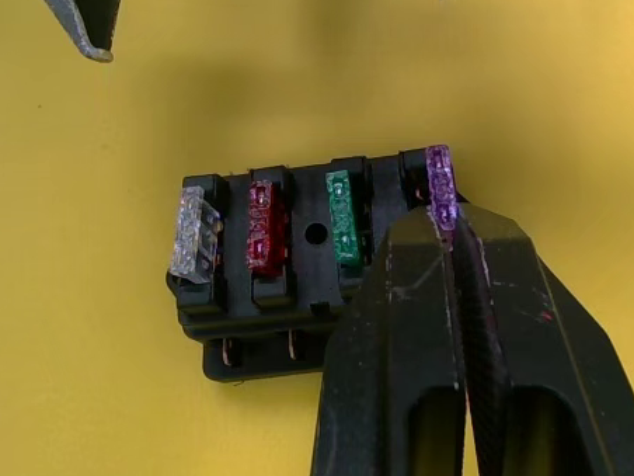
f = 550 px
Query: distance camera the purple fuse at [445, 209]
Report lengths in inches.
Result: 3.9
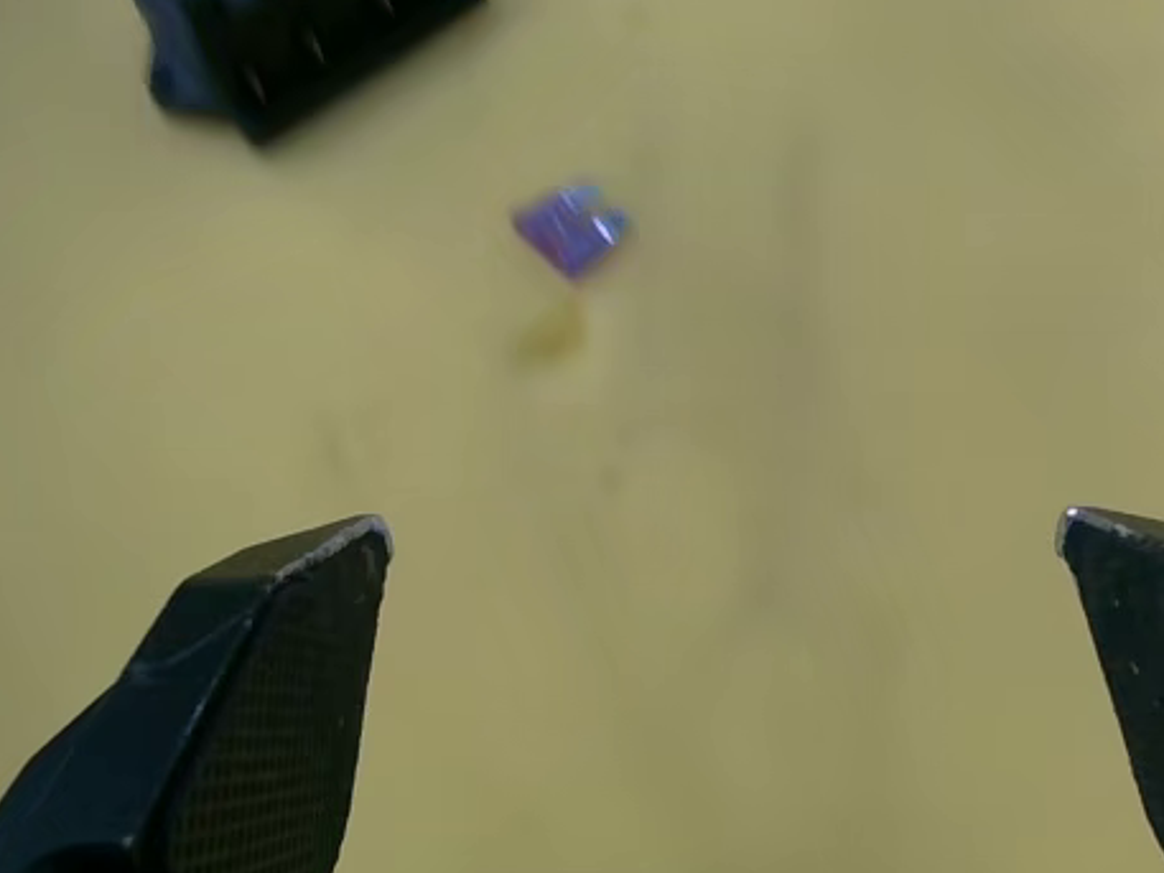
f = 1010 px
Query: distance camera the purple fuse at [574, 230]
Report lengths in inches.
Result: 7.5
